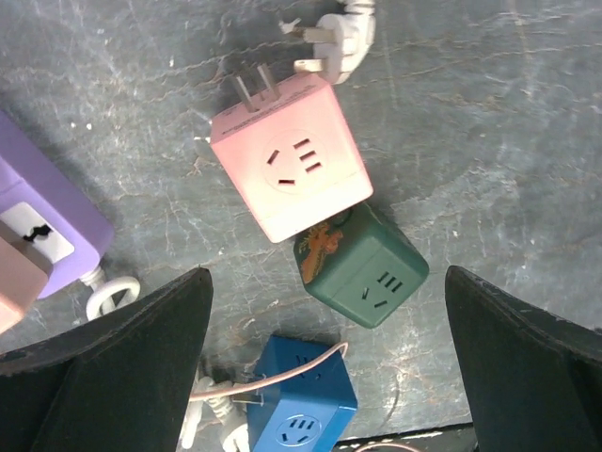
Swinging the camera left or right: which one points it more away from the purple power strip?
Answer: right
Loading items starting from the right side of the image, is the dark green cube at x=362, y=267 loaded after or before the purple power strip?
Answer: before
